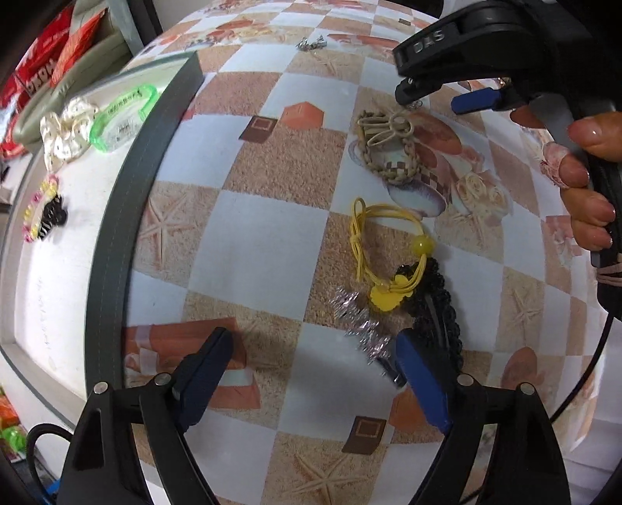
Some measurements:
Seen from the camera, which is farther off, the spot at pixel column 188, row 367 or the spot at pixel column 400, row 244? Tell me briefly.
The spot at pixel column 400, row 244 sits farther back.
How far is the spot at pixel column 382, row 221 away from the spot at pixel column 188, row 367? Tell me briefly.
approx 12.3 cm
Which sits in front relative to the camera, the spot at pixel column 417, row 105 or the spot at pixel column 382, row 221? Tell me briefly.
That's the spot at pixel column 382, row 221.
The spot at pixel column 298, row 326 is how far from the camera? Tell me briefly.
About 12.1 cm from the camera.
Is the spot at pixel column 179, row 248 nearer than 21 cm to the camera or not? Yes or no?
Yes
